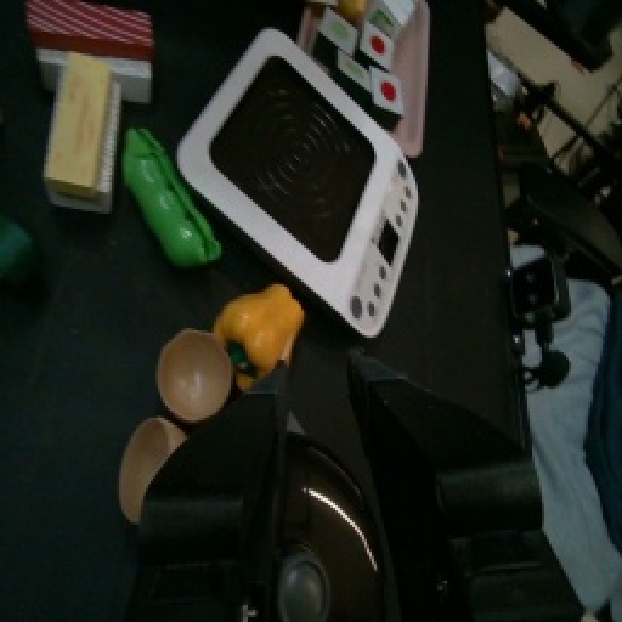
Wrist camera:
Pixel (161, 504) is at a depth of 7.0 centimetres.
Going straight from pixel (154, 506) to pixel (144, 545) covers 0.5 centimetres.
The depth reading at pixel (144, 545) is 6.8 centimetres.
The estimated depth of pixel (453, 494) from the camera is 7.1 centimetres.
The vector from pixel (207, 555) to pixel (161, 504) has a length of 1.1 centimetres.
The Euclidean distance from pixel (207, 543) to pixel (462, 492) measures 4.8 centimetres.
